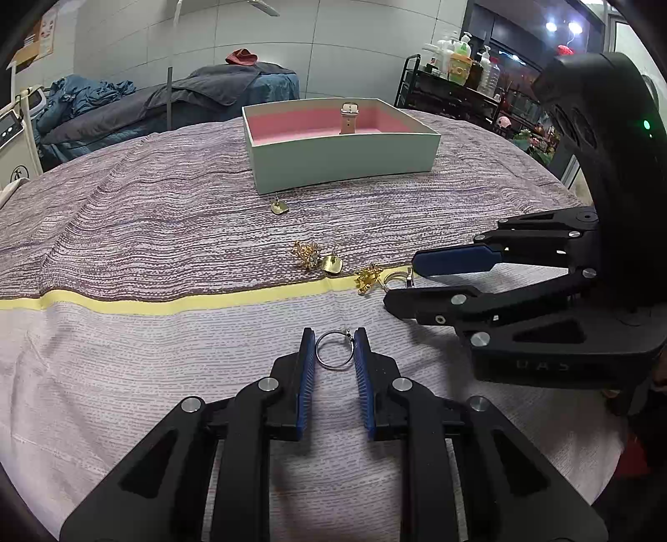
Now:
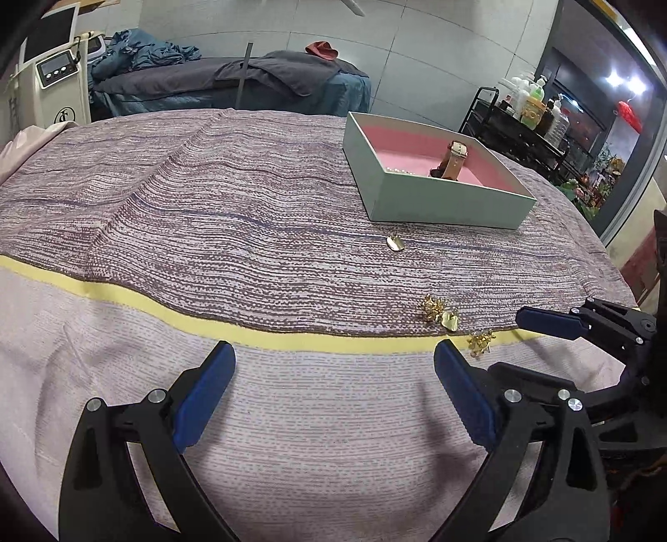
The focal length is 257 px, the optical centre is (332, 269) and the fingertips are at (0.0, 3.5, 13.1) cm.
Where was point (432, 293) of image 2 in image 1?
[312, 242]
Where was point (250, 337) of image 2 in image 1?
[146, 308]
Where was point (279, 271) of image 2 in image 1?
[172, 254]
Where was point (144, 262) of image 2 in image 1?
[77, 271]
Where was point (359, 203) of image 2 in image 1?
[251, 183]
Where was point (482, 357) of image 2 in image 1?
[373, 294]
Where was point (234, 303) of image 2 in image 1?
[135, 285]
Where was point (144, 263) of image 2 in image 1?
[77, 271]
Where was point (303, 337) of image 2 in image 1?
[184, 300]
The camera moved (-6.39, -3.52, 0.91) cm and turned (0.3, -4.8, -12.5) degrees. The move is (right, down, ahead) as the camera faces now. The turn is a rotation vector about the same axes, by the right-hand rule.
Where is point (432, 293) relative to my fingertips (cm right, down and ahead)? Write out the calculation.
In image 1: (312, 242)
Lens distortion: small
Corrected for the turn = (312, 242) rotated by (-0.3, 4.8, 12.5) degrees = (340, 242)
Parallax in x = 340 − 432 = -92 px
Pixels from centre = 340 − 332 = 8 px
Depth = (focal length × move right − pixels from centre × move ahead) ÷ parallax = (257 × (-6.39) − 8 × 0.91) ÷ (-92) = (-1642.23 − 7.28) ÷ (-92) = -1649.51 ÷ (-92) = 17.9 cm
Right of the camera ≈ 7.3 cm
Down from the camera ≈ 1.8 cm
From the fingertips = (right, down, depth) − fingertips = (7.3, 1.8, 17.9) − (0.0, 3.5, 13.1) = (7.3, -1.7, 4.8) cm
Between the fingers? no
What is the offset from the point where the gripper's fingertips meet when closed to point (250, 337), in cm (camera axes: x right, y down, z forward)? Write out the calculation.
In image 1: (146, 308)
Lens distortion: too large to triangulate
Depth ≈ 12.6 cm
Right of the camera ≈ -4.3 cm
Down from the camera ≈ 3.6 cm
From the fingertips = (right, down, depth) − fingertips = (-4.3, 3.6, 12.6) − (0.0, 3.5, 13.1) = (-4.3, 0.1, -0.5) cm
Between the fingers? maybe
